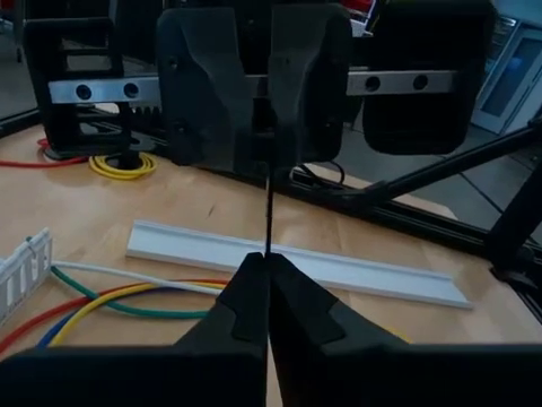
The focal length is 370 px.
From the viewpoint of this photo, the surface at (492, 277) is 54 centimetres away.
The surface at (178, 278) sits 33 centimetres from the camera.
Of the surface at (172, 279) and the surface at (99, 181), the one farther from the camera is the surface at (99, 181).
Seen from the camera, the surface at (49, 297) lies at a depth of 27 centimetres.
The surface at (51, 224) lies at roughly 34 centimetres from the camera.
